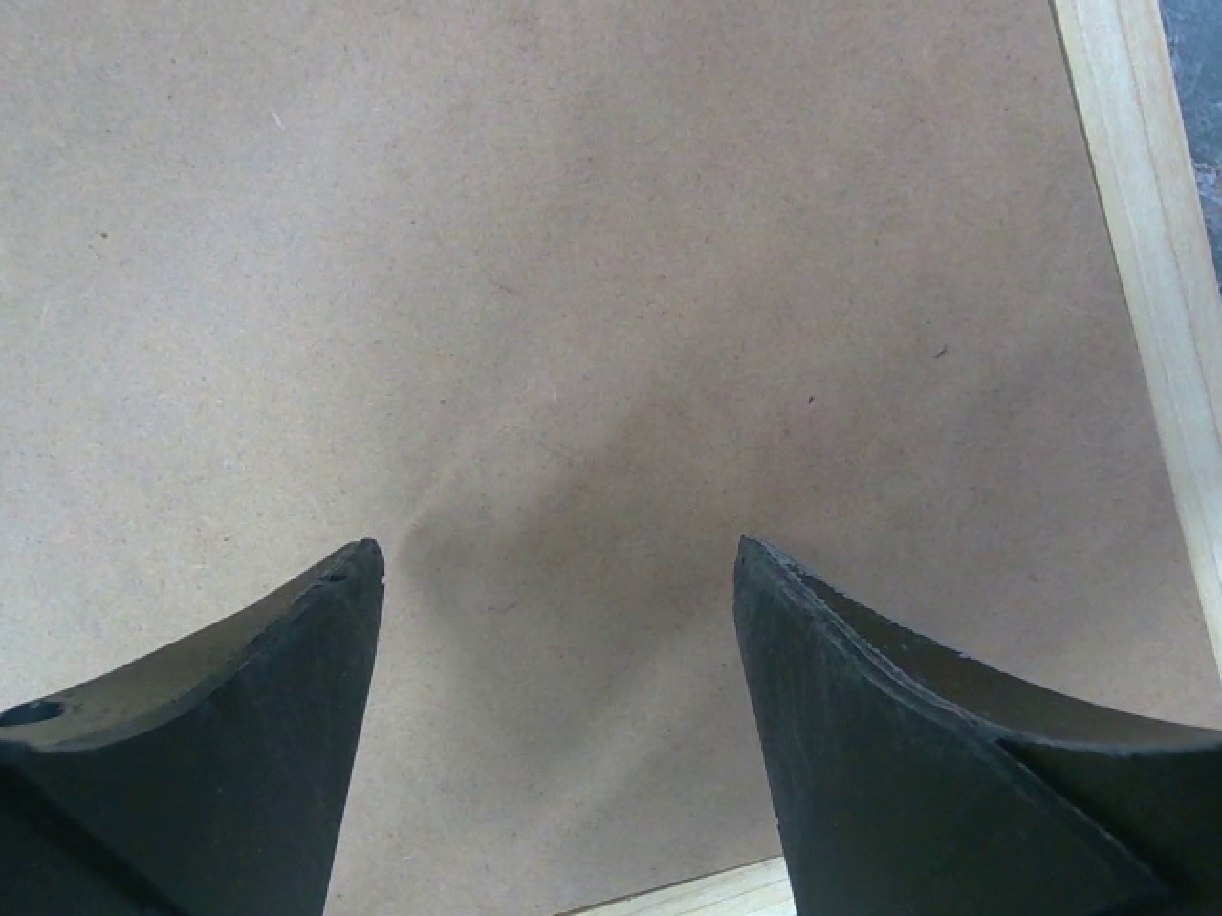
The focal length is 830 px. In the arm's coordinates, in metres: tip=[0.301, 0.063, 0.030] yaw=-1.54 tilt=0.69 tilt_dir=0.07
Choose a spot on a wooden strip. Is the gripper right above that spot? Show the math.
Wooden strip: pixel (1115, 46)
Going straight down, the gripper lands at: (558, 535)
Gap right in the picture ≈ 0.096 m
Gap up in the picture ≈ 0.088 m
Picture right, in the arm's axes = (cos(yaw), sin(yaw)) = (cos(-1.54), sin(-1.54)) = (0.031, -1.000)
Picture up, in the arm's axes = (-sin(yaw), cos(yaw)) = (1.000, 0.031)
Move = gap right × picture right + gap up × picture up = 0.096 × (0.031, -1.000) + 0.088 × (1.000, 0.031) = (0.091, -0.093) m
Target = tip + move = (0.301, 0.063) + (0.091, -0.093) = (0.392, -0.030) m
Distance to move = √(0.091² + (-0.093)²) = 0.130 m
Lined up (within 0.02 m)? 0.130 ≥ 0.02, so no
